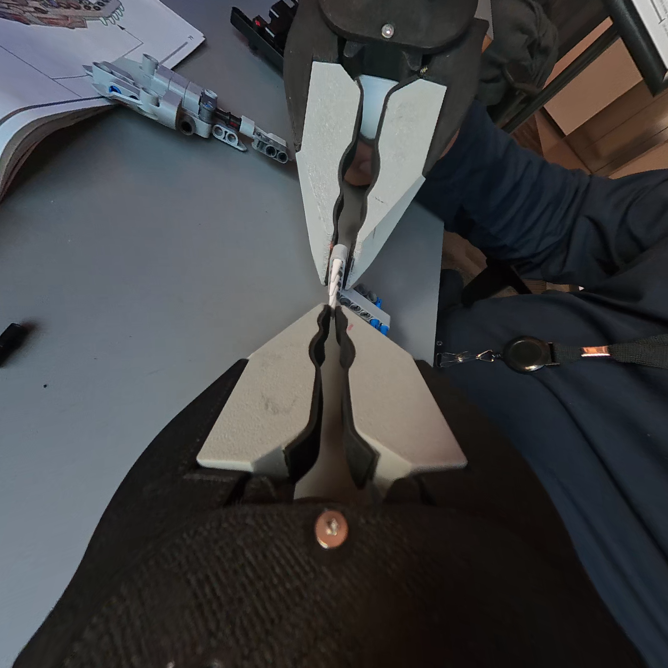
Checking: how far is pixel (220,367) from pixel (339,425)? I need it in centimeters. 7
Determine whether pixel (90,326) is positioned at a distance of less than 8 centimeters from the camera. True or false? false
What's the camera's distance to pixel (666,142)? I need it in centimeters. 344
